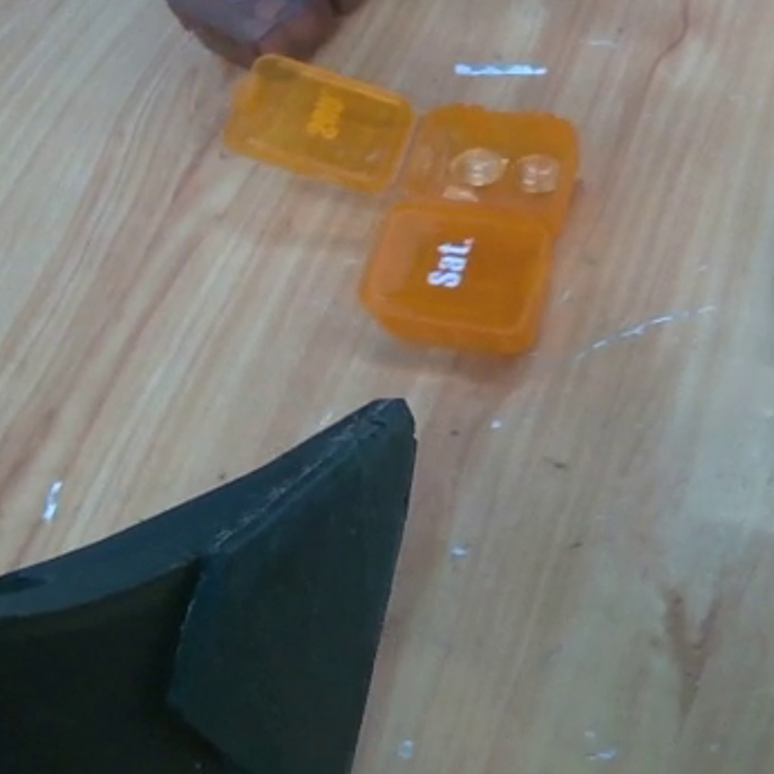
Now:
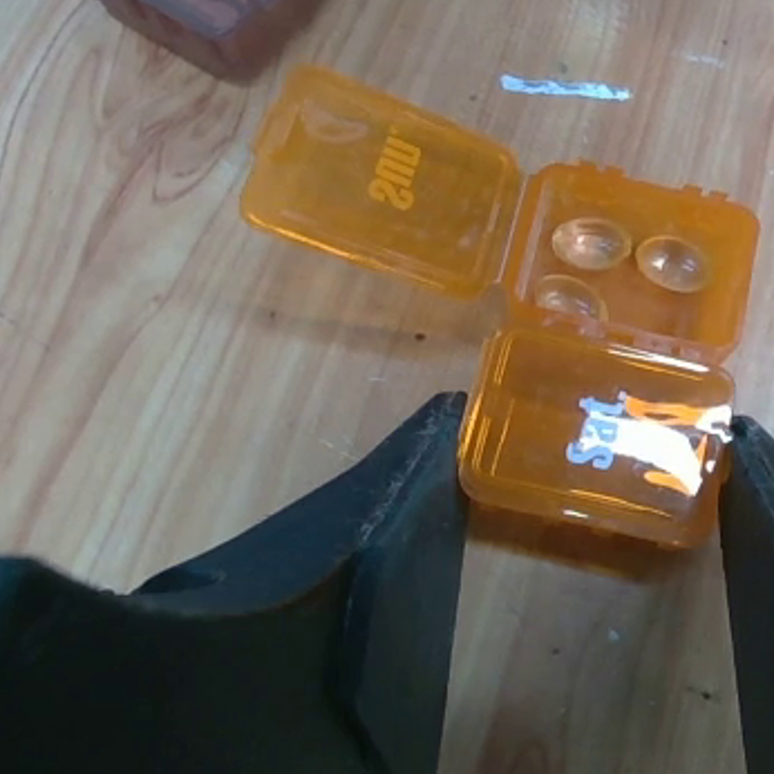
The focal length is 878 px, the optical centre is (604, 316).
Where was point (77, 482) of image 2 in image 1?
[158, 327]
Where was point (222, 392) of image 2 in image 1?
[252, 272]
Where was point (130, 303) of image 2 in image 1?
[200, 220]
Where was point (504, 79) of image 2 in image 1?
[457, 67]
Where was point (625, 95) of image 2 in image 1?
[542, 71]
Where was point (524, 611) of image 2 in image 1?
[435, 407]
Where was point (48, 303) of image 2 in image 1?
[151, 222]
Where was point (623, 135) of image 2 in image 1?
[537, 97]
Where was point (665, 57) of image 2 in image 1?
[573, 44]
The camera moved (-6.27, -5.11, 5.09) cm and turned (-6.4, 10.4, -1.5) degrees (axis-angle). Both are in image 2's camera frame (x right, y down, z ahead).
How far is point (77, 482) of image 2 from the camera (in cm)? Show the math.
Match in image 1: (158, 327)
Lens distortion: too large to triangulate
Depth by eye ≈ 14.3 cm
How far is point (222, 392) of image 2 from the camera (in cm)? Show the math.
Match in image 1: (252, 272)
Lens distortion: small
With the camera's turn undone = (252, 272) rotated by (6.4, -10.4, 1.5) degrees = (46, 151)
Parallax in y = 151 - 392 = -241 px
Pixels from centre = 151 - 316 = -165 px
Depth = (focal length · move down - pixels from centre · move ahead) / parallax = (878 · (-5.11) - (-165) · 5.09) / (-241) = (-4486.58 - (-839.85)) / (-241) = -3646.73 / (-241) = 15.1 cm
